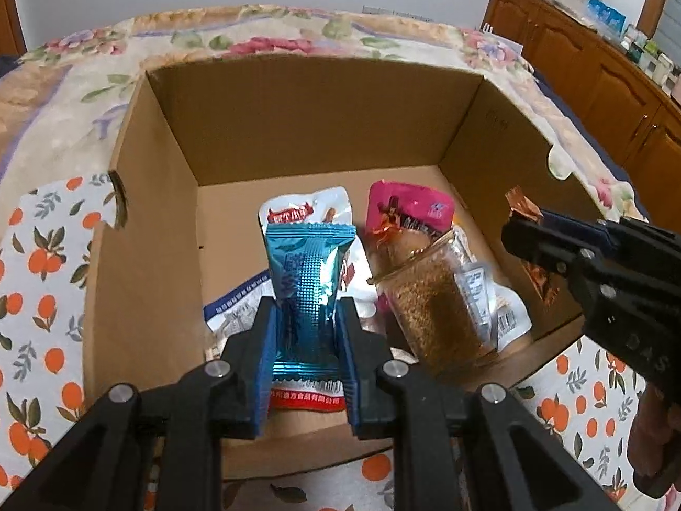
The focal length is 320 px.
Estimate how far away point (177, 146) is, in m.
0.242
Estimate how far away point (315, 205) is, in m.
0.272
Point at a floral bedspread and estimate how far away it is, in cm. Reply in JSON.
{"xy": [45, 124], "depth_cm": 34.7}
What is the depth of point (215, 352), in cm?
20.0
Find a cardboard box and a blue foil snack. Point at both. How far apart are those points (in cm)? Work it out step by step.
Cardboard box: pixel (214, 138), depth ~ 25.7 cm
Blue foil snack: pixel (307, 254), depth ~ 12.4 cm
Difference across the image ~ 11.6 cm
Depth difference = 25.7 - 12.4 = 13.3 cm
Straight-line distance = sqrt(difference across the image**2 + depth difference**2) = sqrt(11.6**2 + 13.3**2) = 17.6 cm
